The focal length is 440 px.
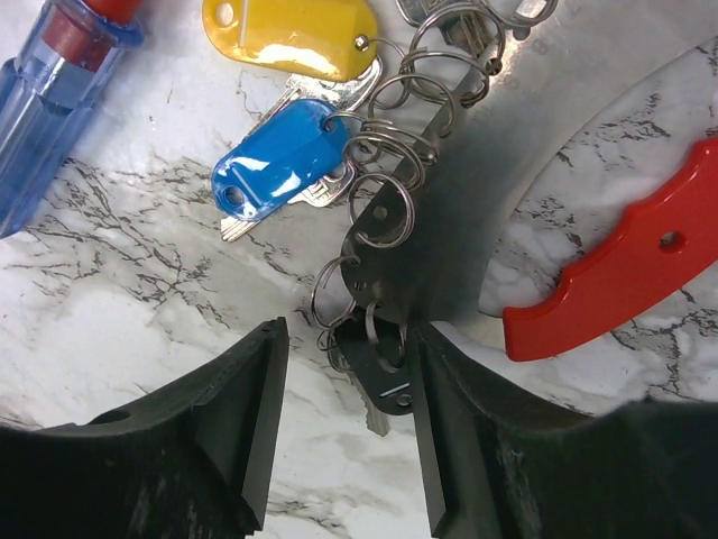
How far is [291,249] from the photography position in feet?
0.490

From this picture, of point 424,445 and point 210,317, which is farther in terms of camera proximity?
point 210,317

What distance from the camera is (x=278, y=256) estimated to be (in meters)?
0.151

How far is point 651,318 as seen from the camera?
0.140 metres

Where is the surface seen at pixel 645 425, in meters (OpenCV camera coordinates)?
(0.020, 0.011, 0.031)

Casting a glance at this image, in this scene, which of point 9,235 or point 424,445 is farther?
point 9,235

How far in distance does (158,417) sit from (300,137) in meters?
0.084

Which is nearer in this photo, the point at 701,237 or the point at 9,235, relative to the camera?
the point at 701,237

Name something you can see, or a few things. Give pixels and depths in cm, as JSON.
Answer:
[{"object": "keys", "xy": [387, 380], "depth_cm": 15.9}]

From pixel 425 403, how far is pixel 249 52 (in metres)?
0.104

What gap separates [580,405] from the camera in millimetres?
159

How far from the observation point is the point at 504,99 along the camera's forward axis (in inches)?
4.70

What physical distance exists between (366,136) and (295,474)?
0.153 meters

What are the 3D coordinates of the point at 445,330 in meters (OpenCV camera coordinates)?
(0.029, 0.020, 0.153)

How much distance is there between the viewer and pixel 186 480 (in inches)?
2.61

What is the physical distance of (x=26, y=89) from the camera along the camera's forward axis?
120 millimetres

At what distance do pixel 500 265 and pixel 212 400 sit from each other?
0.319ft

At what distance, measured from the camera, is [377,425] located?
6.98 inches
